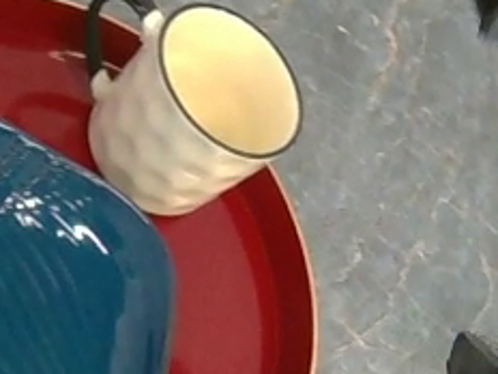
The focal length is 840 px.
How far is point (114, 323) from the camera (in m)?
0.410
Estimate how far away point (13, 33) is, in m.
0.461
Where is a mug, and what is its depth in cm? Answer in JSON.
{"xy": [189, 151], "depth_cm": 41.3}
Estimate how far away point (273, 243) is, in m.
0.513
